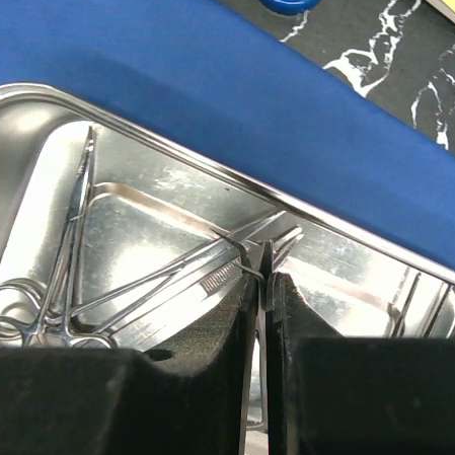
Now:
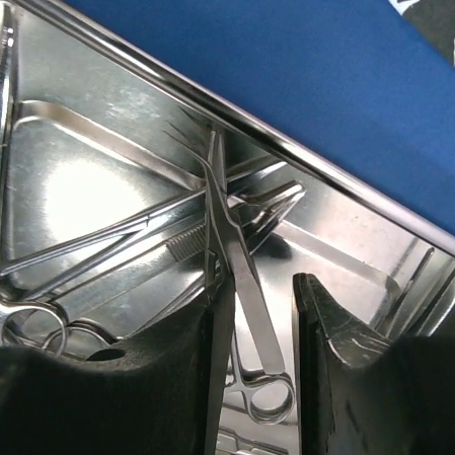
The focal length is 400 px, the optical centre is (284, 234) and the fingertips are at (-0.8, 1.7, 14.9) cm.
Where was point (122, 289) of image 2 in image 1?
[164, 322]
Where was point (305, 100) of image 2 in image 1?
[295, 162]
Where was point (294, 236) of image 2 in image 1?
[302, 271]
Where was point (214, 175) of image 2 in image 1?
[231, 225]
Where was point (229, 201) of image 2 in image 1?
[245, 244]
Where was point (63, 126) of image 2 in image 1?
[124, 198]
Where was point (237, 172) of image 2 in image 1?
[248, 222]
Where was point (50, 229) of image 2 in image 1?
[114, 275]
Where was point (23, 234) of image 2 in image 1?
[96, 279]
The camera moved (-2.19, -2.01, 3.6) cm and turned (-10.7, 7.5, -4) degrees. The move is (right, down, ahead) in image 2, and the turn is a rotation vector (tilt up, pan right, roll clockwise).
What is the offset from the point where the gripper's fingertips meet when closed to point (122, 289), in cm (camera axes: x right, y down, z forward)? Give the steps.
Match in image 1: (164, 322)
Lens distortion: small
With the camera's turn undone = (164, 322) rotated by (10.7, -7.5, 4) degrees = (104, 238)
Parallax in y = 238 - 289 = -51 px
Pixels from centre = 238 - 234 = 4 px
Depth = (focal length × move down - pixels from centre × move ahead) / parallax = (400 × (-2.01) - 4 × 3.6) / (-51) = (-804 - 14.4) / (-51) = -818.4 / (-51) = 16.0 cm
Right of the camera = (x - centre x) × depth / focal length = (122 - 284) × 16.0 / 400 = -6.5 cm
Down from the camera = (y - centre y) × depth / focal length = (289 - 234) × 16.0 / 400 = 2.2 cm
From the fingertips = (right, down, depth) - fingertips = (-6.5, 2.2, 16.0) - (-0.8, 1.7, 14.9) = (-5.7, 0.5, 1.1) cm
Between the fingers? no
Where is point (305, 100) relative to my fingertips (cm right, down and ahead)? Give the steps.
Match in image 1: (295, 162)
Lens distortion: small
With the camera's turn undone = (295, 162) rotated by (10.7, -7.5, 4) degrees = (250, 80)
Parallax in x = 250 - 305 = -55 px
Pixels from centre = 250 - 284 = -34 px
Depth = (focal length × move right - pixels from centre × move ahead) / parallax = (400 × (-2.19) - (-34) × 3.6) / (-55) = (-876 - (-122.4)) / (-55) = -753.6 / (-55) = 13.7 cm
Right of the camera = (x - centre x) × depth / focal length = (305 - 284) × 13.7 / 400 = 0.7 cm
Down from the camera = (y - centre y) × depth / focal length = (100 - 234) × 13.7 / 400 = -4.6 cm
From the fingertips = (right, down, depth) - fingertips = (0.7, -4.6, 13.7) - (-0.8, 1.7, 14.9) = (1.5, -6.3, -1.2) cm
Between the fingers? no
